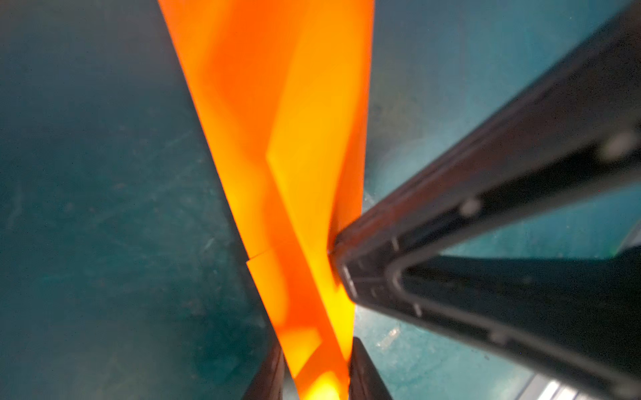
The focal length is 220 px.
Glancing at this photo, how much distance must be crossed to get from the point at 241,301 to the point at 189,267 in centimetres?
2.3

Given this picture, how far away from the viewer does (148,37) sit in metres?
0.072

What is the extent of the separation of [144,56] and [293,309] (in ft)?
0.316

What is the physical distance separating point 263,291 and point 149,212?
0.157ft

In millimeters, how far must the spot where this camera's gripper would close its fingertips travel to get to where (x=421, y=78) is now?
126

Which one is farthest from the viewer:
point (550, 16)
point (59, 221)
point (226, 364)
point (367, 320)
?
point (550, 16)

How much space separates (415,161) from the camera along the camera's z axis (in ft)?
0.370

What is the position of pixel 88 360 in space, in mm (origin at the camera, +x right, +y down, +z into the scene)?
(-76, 46, 75)

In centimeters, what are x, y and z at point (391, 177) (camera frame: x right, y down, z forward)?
(3.6, -1.6, 10.9)

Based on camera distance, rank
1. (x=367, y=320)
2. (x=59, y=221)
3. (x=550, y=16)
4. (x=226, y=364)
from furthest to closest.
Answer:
(x=550, y=16) → (x=367, y=320) → (x=226, y=364) → (x=59, y=221)

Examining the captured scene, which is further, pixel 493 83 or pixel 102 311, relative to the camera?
pixel 493 83

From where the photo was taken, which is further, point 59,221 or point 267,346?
point 267,346

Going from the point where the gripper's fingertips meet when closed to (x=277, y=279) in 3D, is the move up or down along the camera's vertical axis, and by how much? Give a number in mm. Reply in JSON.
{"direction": "up", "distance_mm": 27}

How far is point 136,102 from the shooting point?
0.239 feet

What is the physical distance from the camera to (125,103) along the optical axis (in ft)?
0.236

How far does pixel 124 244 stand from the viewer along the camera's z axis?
0.075 meters

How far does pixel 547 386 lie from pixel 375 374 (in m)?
0.207

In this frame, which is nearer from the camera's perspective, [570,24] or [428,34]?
[428,34]

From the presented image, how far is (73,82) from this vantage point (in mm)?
67

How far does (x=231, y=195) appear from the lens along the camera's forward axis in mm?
82

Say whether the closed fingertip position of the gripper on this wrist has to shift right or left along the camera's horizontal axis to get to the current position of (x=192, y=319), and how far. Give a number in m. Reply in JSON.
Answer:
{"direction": "left", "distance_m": 0.046}

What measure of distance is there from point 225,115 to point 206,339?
0.258ft

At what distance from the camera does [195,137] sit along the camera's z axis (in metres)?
0.079

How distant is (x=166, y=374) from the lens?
0.272 feet

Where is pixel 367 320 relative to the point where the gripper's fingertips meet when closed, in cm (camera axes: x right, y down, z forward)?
(2.6, -0.1, 1.7)

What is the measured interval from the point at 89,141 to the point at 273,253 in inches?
2.62

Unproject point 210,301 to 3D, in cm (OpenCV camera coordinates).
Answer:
(-4.1, 3.1, 8.6)
